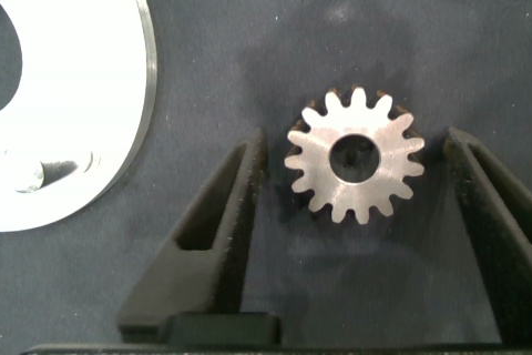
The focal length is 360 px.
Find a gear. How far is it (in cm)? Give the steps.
Pixel: (351, 122)
Edges: (331, 204), (384, 94)
Span in pixels = √((384 - 331)² + (204 - 94)²) = 122 px
True span ≈ 3.9 cm
Depth = focal length · true span / span in pixels = 360 · 3.9 / 122 = 11.5 cm
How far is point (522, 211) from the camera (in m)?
0.089
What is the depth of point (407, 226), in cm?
13.9
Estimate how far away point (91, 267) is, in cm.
15.1
